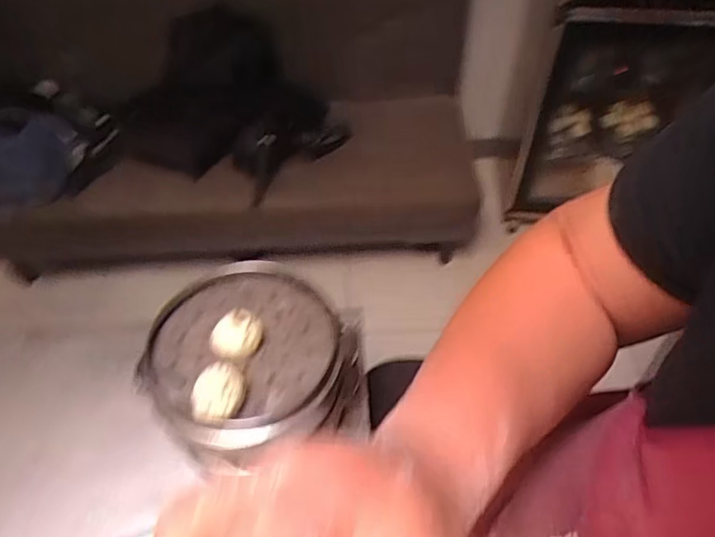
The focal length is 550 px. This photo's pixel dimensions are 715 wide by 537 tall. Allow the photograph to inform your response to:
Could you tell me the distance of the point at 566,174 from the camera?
181.7 cm

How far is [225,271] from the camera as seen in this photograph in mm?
591

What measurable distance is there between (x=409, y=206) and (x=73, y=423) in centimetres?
104.3

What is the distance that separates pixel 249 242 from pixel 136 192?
358mm

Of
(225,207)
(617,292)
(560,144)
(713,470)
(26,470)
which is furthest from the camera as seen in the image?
(560,144)

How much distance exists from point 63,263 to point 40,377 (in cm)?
132.5

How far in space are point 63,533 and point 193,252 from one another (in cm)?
126.9

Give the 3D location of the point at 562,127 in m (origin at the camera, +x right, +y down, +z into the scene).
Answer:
(0.618, -0.424, 1.659)

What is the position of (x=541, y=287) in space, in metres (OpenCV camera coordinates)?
(0.106, 0.011, 0.319)

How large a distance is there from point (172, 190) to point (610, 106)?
131.9cm

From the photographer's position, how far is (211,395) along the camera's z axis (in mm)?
478

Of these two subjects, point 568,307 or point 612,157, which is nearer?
point 568,307

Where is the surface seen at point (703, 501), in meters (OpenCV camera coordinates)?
(0.133, 0.090, 0.212)

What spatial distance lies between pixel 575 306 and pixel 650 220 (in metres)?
0.064

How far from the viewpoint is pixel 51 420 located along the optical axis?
0.646m

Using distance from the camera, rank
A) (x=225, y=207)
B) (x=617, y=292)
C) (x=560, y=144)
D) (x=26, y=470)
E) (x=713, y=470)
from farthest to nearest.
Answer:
1. (x=560, y=144)
2. (x=225, y=207)
3. (x=26, y=470)
4. (x=617, y=292)
5. (x=713, y=470)

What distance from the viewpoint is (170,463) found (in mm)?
606

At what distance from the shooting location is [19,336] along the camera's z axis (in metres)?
0.735

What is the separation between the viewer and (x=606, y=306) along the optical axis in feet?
1.042

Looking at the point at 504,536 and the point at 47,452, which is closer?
the point at 504,536

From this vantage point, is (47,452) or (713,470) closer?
(713,470)

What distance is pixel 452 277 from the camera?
1.899 m

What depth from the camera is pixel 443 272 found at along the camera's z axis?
187.7 cm
